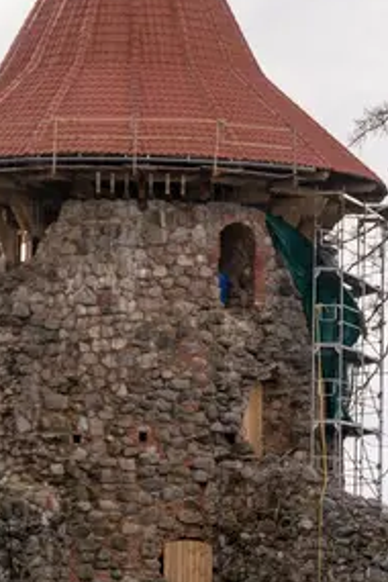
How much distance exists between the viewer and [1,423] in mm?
34975

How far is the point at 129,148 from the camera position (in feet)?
113

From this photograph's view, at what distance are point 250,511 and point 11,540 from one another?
3.81 m

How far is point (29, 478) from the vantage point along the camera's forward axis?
113ft

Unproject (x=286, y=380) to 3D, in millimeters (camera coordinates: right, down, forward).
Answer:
(1347, 1302, 35893)

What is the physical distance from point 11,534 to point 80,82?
23.5 feet

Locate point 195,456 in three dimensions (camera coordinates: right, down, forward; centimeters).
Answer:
(1, 232, 3476)

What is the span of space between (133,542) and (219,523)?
4.09 ft

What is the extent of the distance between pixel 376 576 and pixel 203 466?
304cm

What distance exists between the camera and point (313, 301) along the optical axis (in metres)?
36.7

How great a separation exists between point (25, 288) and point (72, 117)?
2519 millimetres

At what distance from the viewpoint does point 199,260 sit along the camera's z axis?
35.2 metres

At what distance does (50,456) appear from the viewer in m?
34.5

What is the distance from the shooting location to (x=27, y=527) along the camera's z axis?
108 feet

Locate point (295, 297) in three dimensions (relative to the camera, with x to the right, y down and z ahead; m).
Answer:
(1.48, 0.09, 36.21)

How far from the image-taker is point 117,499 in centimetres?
3453

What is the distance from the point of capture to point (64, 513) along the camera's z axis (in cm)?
3436

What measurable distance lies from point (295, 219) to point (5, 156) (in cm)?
466
